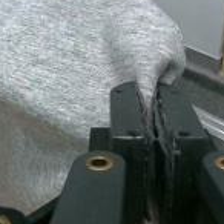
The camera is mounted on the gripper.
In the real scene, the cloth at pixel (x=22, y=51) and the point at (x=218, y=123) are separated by 49.1 inches, point to point.
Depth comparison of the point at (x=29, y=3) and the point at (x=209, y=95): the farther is the point at (x=209, y=95).
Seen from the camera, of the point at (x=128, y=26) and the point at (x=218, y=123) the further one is the point at (x=218, y=123).
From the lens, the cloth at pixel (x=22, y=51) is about 5.0 inches away.
